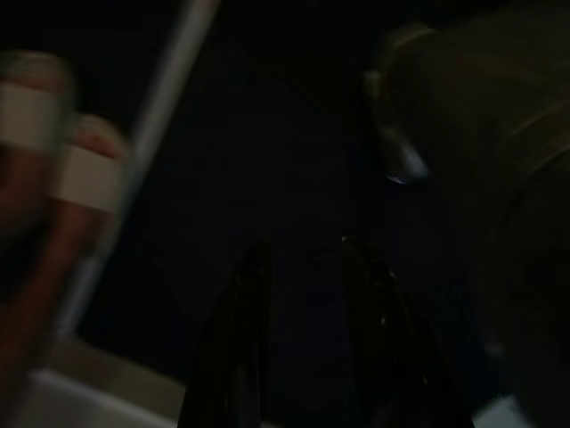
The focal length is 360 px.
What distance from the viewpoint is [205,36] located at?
1.542 ft

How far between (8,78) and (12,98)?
0.97 inches

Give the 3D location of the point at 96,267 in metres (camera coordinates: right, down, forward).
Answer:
(-0.323, 0.089, 0.604)

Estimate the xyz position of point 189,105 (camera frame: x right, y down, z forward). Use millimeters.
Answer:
(-134, -153, 495)

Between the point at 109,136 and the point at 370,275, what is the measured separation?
0.526m

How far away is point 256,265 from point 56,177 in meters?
0.549

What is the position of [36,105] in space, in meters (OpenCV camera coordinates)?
(-0.341, -0.149, 0.479)

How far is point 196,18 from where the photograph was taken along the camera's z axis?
46.3 centimetres

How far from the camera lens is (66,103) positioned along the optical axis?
49.0 cm

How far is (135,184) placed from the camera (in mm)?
543

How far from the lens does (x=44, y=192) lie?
52.2cm

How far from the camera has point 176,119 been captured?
1.651 feet

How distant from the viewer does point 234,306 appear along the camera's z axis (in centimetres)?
7.5

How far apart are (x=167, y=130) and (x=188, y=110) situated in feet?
0.143

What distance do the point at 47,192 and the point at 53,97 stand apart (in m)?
0.138

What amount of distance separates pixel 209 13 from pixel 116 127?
0.673ft

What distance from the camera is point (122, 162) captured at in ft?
1.725

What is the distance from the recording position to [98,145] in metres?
0.514
